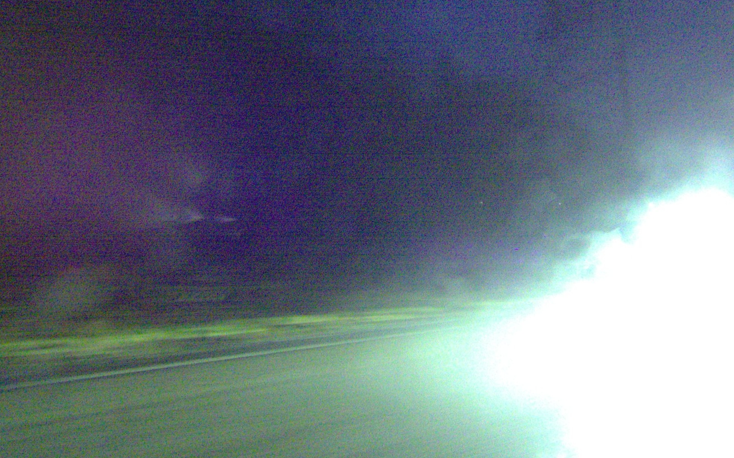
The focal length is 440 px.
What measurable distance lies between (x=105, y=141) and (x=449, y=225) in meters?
10.7

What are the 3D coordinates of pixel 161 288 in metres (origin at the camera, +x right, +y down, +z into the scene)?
(-3.98, 1.13, 8.75)

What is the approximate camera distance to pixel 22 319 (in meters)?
7.36

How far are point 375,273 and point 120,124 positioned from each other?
6.67 m

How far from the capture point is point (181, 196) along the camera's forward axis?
12.1 m

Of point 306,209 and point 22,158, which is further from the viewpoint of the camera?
point 306,209

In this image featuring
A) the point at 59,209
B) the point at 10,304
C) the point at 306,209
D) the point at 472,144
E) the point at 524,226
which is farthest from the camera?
the point at 524,226

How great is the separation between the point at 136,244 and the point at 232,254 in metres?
1.98

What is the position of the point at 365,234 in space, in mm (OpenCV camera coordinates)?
(-31, 158, 13469)

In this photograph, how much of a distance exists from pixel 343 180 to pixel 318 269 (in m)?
3.16

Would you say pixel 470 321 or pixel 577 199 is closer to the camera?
pixel 470 321

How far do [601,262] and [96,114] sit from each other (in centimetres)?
1674

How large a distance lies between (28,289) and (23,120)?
4.31 m

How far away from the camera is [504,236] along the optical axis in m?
16.3

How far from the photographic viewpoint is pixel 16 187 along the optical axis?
10.2 metres

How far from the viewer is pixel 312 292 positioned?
33.5 ft

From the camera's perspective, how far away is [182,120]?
10023mm

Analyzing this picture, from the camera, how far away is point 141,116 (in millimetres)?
9232

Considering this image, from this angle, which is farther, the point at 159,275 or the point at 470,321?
the point at 159,275

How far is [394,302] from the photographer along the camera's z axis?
32.5 feet

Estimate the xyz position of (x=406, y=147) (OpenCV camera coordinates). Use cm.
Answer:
(122, -238, 1354)

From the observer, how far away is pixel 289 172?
1396cm

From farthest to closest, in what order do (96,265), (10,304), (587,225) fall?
(587,225)
(96,265)
(10,304)
